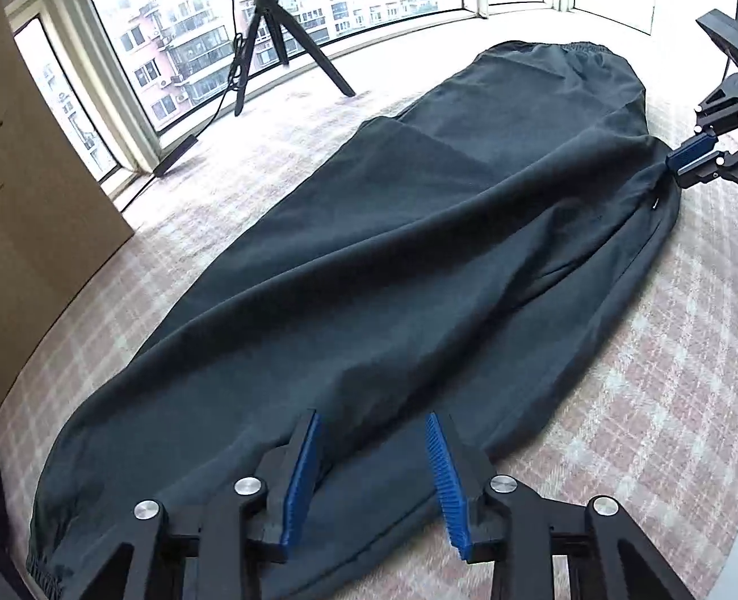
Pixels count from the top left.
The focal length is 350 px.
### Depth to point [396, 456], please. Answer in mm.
154 mm

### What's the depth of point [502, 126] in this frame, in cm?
29.9 cm

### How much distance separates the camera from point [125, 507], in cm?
14.1 cm

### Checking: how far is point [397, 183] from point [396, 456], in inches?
7.8 in

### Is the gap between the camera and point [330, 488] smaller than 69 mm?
no

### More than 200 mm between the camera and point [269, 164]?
yes

